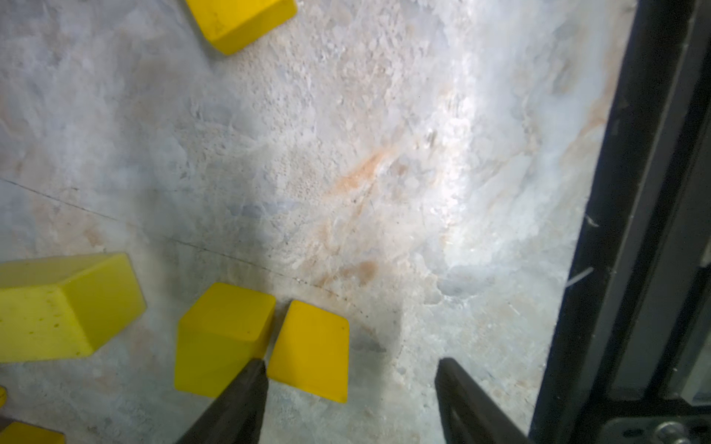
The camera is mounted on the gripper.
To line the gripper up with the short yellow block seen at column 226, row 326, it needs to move 4.8 centimetres to the left.
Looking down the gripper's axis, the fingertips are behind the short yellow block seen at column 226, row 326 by 0.6 centimetres.
